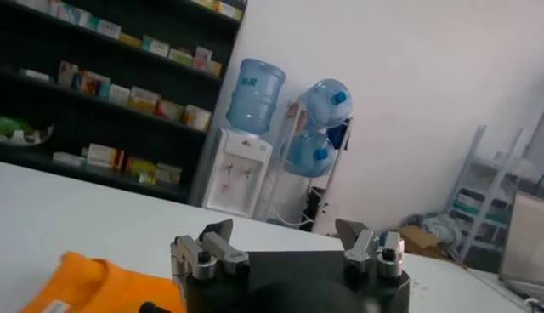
the shirt at (102, 285)–the surface at (473, 158) distance ... 2.89 m
the surface at (92, 184) to the surface at (36, 82) straight line ... 1.25 m
estimated 3D distance, the surface at (262, 158) to the surface at (435, 219) ... 1.73 m
closest between the shirt at (102, 285) and the surface at (19, 128) ... The shirt at (102, 285)
depth reading for the surface at (473, 158) ... 2.42 m
z offset the surface at (335, 19) from the surface at (36, 82) ... 0.51 m
